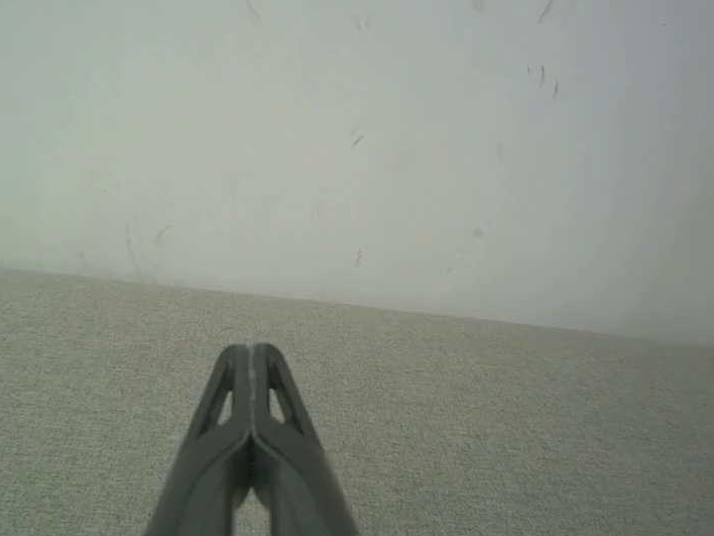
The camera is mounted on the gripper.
* **lens-to-point <180, 362> distance (centimetres):** 30.4
* **lens-to-point <466, 60> distance (centimetres):** 45.4
* **lens-to-point <235, 107> distance (centimetres):** 43.6
* **lens-to-point <46, 11> distance (centimetres):** 37.8
* **lens-to-point <33, 235> distance (centimetres):** 45.9
* **lens-to-point <21, 42> distance (centimetres):** 38.5
